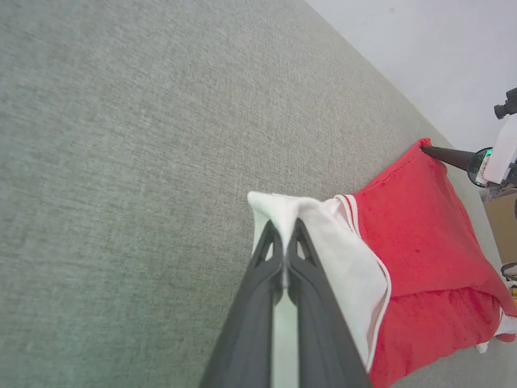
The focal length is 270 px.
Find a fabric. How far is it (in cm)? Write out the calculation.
Pixel: (445, 271)
Opposite edges: (365, 187), (449, 354)
Span in pixels = √((449 − 365)² + (354 − 187)²) = 187 px
Actual span ≈ 17.0 cm
Depth = focal length × actual span ÷ span in pixels = 270 × 17.0 ÷ 187 = 24.5 cm
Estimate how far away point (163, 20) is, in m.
0.154
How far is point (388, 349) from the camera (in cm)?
18.5
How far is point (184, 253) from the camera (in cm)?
12.3
